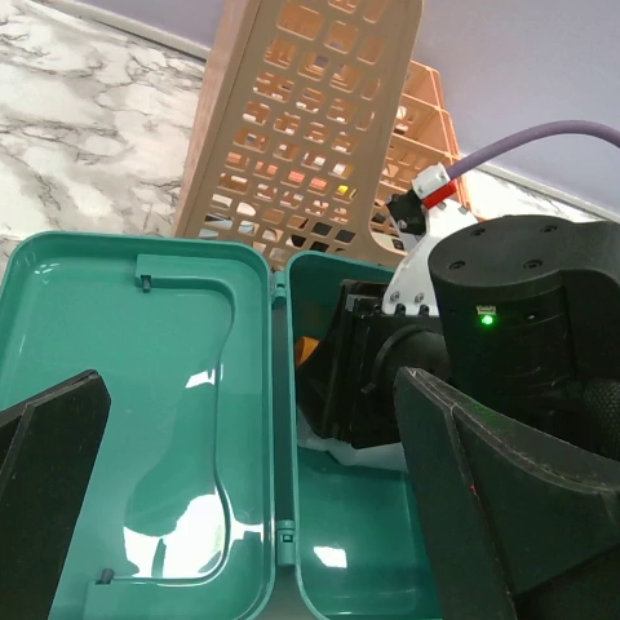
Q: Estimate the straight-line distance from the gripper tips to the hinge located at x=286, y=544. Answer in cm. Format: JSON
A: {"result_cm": 11.8}
